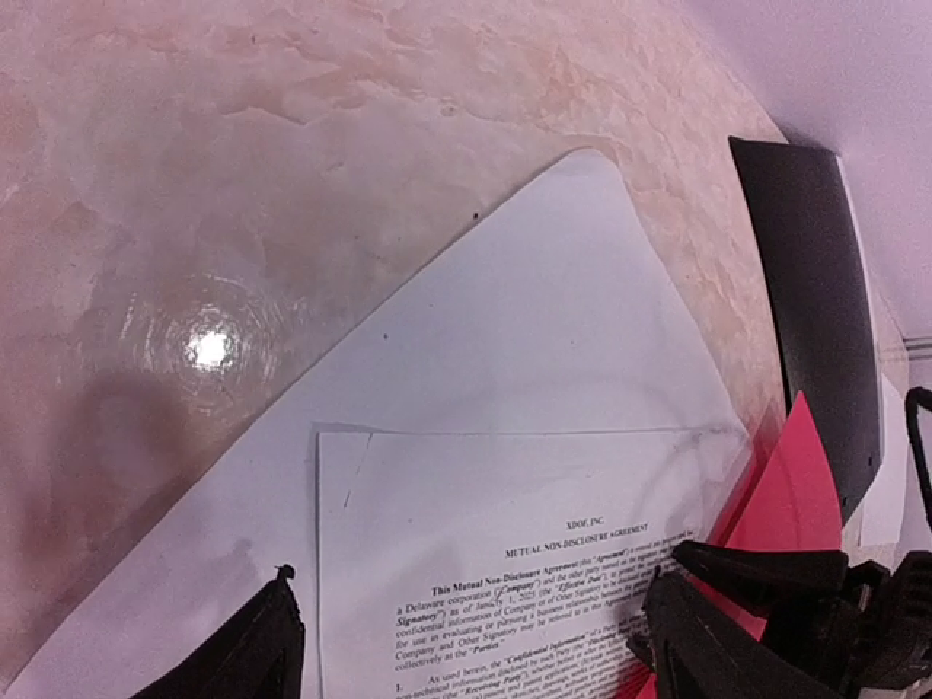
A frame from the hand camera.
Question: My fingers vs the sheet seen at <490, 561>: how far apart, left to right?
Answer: 0.7 cm right

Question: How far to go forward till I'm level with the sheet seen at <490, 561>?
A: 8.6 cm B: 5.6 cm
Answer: B: 5.6 cm

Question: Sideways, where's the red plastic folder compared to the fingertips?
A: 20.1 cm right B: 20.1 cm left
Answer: A: 20.1 cm right

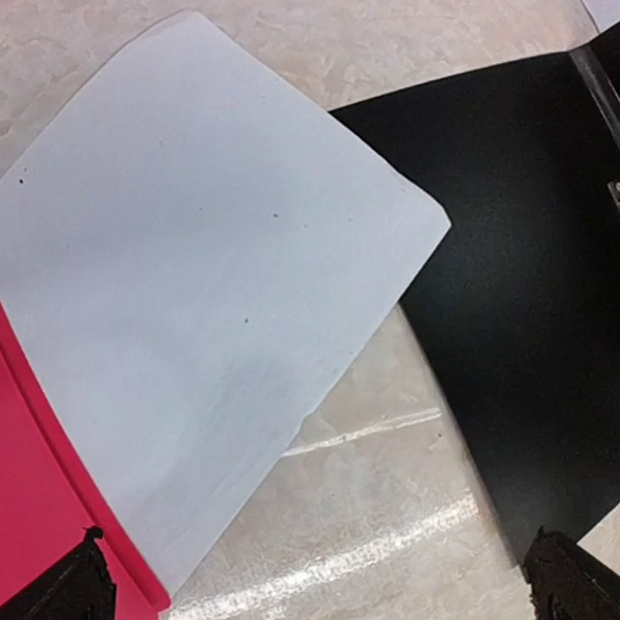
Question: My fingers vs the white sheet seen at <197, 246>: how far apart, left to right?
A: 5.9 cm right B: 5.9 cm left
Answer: B: 5.9 cm left

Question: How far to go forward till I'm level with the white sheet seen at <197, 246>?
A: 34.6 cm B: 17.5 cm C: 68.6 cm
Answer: B: 17.5 cm

